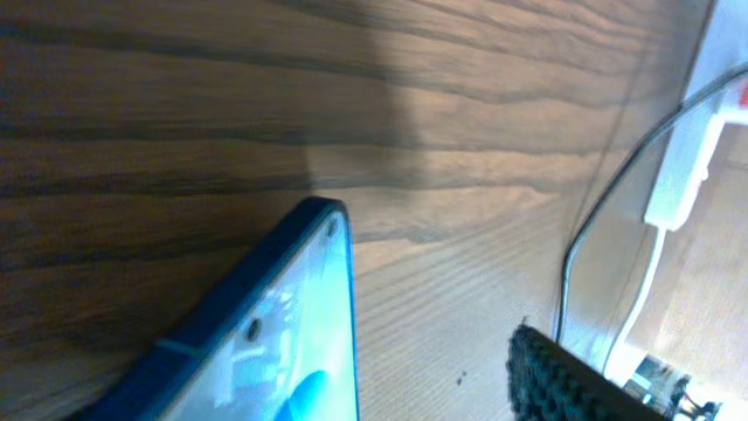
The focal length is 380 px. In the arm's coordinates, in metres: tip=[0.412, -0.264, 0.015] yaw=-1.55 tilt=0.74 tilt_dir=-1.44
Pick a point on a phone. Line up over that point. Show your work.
Phone: pixel (255, 361)
Spot straight below the gripper: (318, 302)
Offset right in the picture ≈ -0.032 m
Offset up in the picture ≈ 0.018 m, ignoring height (the point only appears below the landing spot because of the viewpoint)
Picture right, in the arm's axes = (cos(yaw), sin(yaw)) = (cos(-1.55), sin(-1.55)) = (0.021, -1.000)
Picture up, in the arm's axes = (-sin(yaw), cos(yaw)) = (1.000, 0.021)
Move = offset right * picture right + offset up * picture up = -0.032 * (0.021, -1.000) + 0.018 * (1.000, 0.021) = (0.017, 0.032) m
Goal = tip + move = (0.412, -0.264) + (0.017, 0.032) = (0.429, -0.232) m
Length of the move = sqrt(0.017^2 + 0.032^2) = 0.036 m
Lined up to begin with (within 0.02 m)? 0.036 >= 0.02, so no
